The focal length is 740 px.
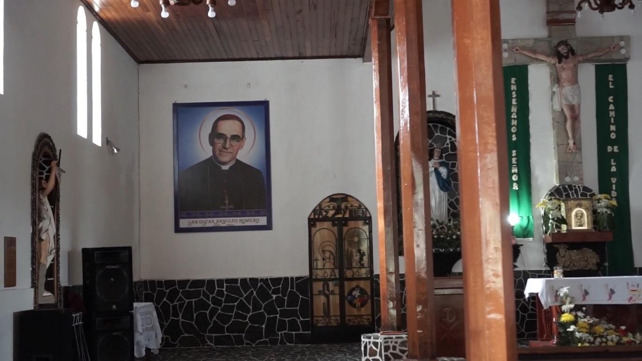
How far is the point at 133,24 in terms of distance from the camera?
11.0m

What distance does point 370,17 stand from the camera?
8.64 m

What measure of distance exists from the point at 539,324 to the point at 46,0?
25.3 feet

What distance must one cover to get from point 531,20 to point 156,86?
21.1ft

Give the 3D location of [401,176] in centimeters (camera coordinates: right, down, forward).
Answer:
(67, -4, 612)

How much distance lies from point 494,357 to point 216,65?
10.6 meters

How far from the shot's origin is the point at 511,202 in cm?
1216

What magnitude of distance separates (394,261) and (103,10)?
5634mm

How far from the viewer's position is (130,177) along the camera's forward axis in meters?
12.3

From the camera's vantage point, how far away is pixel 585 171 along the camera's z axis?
12.0 meters

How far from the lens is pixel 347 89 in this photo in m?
12.8

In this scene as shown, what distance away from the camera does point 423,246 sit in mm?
5695

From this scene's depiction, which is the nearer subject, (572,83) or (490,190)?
(490,190)

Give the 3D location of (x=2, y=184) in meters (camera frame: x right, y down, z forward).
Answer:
(-3.16, 0.04, 7.37)

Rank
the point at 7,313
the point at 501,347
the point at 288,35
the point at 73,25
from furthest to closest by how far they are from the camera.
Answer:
the point at 288,35, the point at 73,25, the point at 7,313, the point at 501,347

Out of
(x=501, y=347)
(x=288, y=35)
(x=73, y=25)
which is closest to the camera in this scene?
(x=501, y=347)

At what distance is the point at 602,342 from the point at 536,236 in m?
4.48

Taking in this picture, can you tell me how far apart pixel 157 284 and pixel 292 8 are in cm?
519

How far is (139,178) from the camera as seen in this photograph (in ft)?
41.9

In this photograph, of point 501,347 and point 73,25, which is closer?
point 501,347

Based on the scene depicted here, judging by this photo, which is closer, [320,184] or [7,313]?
[7,313]

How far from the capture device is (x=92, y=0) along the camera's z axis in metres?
10.0

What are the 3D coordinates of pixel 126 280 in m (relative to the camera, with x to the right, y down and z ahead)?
(-2.40, 1.24, 9.19)
